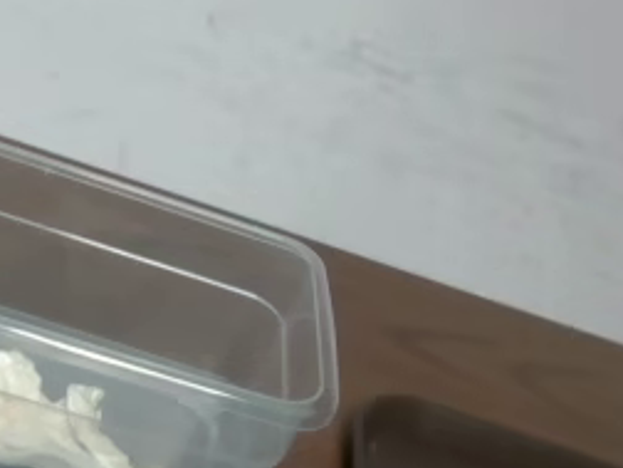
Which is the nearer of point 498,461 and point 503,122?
point 498,461

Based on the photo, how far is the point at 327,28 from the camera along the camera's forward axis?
585 mm

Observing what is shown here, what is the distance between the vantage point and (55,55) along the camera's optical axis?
577mm

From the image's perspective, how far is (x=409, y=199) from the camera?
25.23 inches

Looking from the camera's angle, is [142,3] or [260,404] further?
[142,3]

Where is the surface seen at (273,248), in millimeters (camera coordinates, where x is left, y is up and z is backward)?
(19, -7, -385)

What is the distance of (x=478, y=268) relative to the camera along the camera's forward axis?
66.9cm

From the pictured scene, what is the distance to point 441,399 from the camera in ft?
1.701

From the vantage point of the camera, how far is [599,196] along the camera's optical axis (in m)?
0.651

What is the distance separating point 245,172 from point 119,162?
0.319ft

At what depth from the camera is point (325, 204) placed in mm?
638

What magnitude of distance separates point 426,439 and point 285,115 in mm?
266

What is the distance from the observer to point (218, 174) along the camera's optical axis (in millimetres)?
623

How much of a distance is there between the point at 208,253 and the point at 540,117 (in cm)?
32.8

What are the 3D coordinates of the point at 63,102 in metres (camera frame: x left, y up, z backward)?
(0.186, 0.098, -0.591)

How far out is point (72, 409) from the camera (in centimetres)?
27.9

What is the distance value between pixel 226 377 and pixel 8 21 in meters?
0.326

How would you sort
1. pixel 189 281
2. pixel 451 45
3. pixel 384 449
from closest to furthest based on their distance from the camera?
1. pixel 189 281
2. pixel 384 449
3. pixel 451 45

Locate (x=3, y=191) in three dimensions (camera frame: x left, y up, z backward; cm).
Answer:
(14.9, 2.1, -37.7)

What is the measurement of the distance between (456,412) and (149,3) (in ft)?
1.121

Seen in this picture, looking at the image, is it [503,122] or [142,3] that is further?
[503,122]

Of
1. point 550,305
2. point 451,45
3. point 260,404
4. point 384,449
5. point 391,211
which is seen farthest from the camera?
point 550,305

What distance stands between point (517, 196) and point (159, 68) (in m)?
0.287
